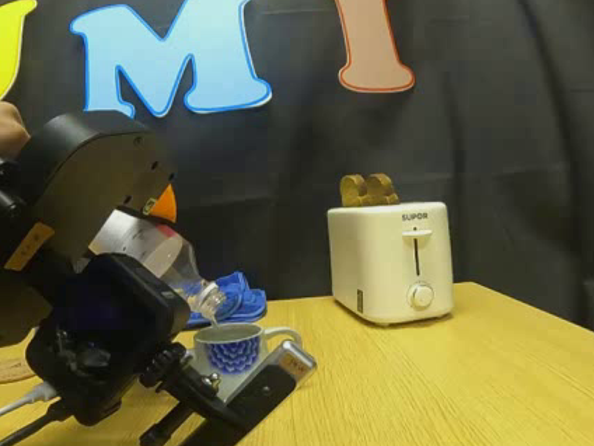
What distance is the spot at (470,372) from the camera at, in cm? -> Roughly 34.6cm.
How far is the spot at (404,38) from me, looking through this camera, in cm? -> 75.3cm.
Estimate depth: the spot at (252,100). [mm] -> About 710mm.
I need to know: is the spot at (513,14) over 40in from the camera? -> No.
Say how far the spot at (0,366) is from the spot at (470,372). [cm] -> Best guess: 50.6cm.
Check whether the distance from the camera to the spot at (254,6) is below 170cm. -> Yes.
